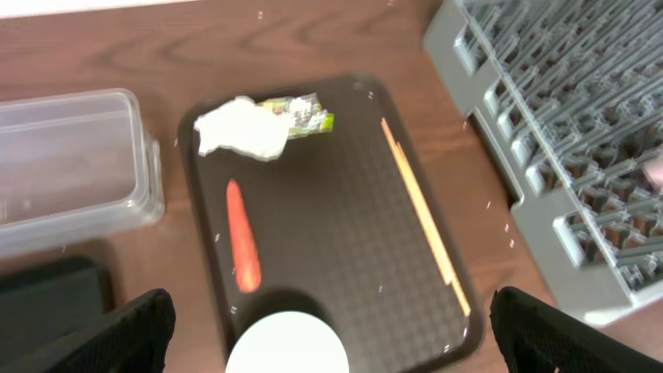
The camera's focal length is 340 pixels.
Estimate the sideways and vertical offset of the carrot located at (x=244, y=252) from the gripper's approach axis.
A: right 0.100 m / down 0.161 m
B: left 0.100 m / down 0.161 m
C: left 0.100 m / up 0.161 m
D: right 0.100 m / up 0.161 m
B
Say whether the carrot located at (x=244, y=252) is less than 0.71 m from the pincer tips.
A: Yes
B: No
A
